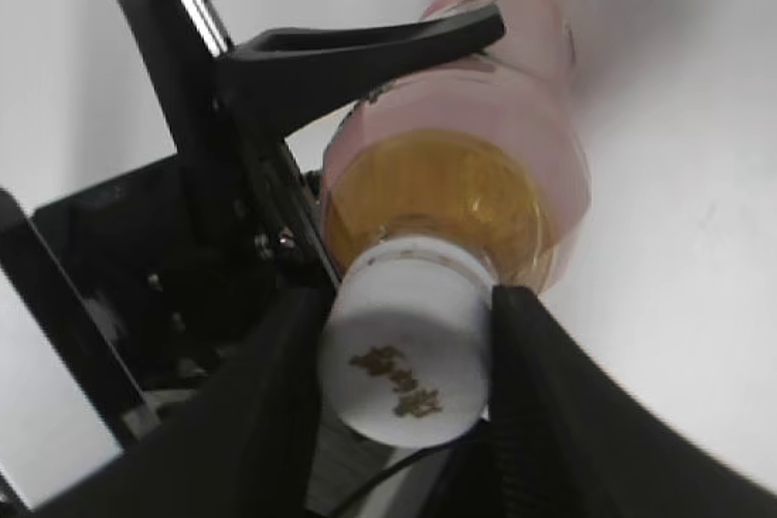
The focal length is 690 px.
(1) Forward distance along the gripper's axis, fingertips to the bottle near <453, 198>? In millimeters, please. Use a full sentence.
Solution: For the fingertips to be even with the bottle near <453, 198>, the arm must advance 35 mm.
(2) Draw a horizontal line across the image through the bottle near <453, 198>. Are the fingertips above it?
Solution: No.
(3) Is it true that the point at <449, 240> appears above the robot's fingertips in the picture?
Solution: Yes.
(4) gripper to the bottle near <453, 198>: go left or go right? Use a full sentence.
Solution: Compared with the jaws, the bottle near <453, 198> is off to the right.
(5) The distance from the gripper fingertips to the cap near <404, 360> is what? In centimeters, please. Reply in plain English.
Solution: Straight-line range from the fingertips to the cap near <404, 360>: 0.5 cm.
